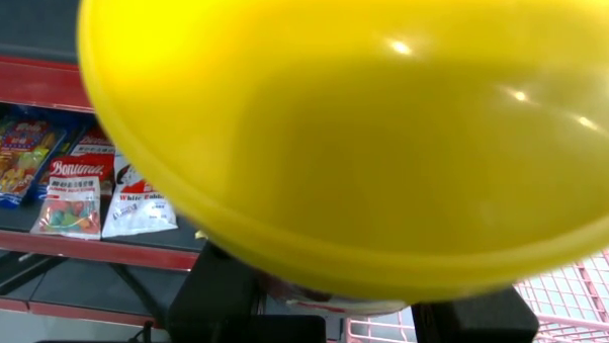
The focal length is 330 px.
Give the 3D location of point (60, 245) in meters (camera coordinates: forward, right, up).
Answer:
(0.629, -0.470, -0.142)

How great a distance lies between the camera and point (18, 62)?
27.7 cm

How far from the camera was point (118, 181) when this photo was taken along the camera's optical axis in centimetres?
64.4

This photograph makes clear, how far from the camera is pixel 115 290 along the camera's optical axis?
0.950 metres

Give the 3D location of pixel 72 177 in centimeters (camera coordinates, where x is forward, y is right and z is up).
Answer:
(64.2, -45.5, -1.2)

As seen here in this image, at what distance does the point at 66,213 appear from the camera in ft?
2.054

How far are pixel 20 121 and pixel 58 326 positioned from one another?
58.8 cm

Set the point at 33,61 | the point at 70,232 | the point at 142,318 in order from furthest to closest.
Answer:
the point at 142,318 > the point at 70,232 > the point at 33,61

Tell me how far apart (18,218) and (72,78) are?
1.723 feet

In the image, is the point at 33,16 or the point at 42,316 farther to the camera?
the point at 42,316

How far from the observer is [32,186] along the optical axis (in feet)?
2.136

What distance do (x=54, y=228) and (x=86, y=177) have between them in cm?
10.9

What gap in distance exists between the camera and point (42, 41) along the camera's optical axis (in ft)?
0.934

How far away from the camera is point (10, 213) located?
63.4 centimetres

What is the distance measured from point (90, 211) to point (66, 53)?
17.53 inches

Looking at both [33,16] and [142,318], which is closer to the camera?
[33,16]

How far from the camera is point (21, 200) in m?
0.635
